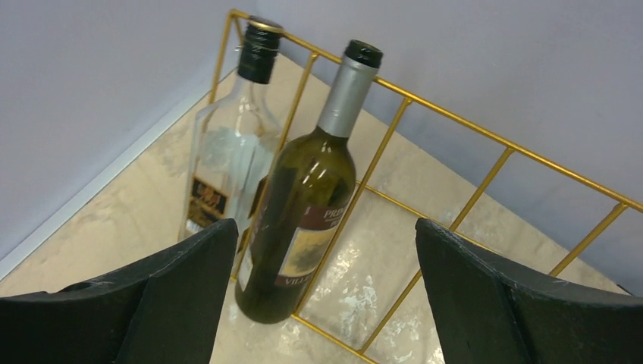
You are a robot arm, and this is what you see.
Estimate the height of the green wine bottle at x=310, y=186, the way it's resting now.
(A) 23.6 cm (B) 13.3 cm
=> A
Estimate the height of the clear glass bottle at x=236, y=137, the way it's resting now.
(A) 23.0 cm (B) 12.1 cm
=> A
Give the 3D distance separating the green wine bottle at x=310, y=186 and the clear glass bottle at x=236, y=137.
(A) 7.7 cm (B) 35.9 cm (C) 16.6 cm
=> A
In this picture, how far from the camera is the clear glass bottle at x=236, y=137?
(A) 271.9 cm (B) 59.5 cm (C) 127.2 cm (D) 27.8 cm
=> D
